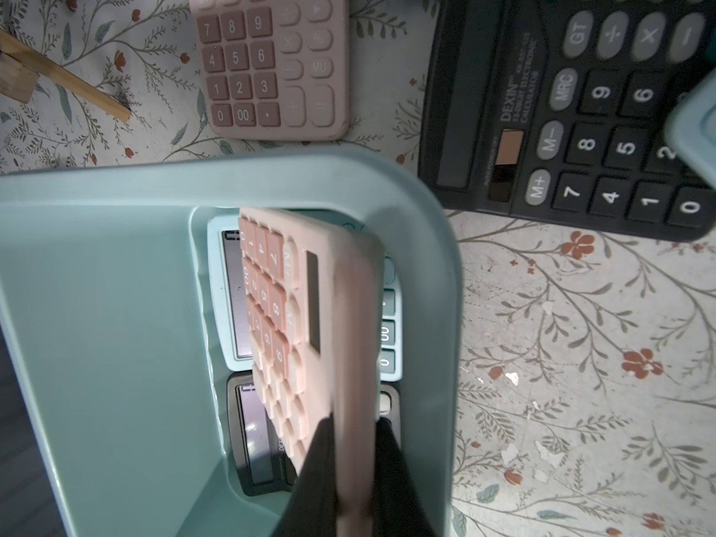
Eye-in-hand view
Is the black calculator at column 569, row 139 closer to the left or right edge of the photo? right
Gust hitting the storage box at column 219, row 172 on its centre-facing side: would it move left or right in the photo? left
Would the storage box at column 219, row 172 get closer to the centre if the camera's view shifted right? no
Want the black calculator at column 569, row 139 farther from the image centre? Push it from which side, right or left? left
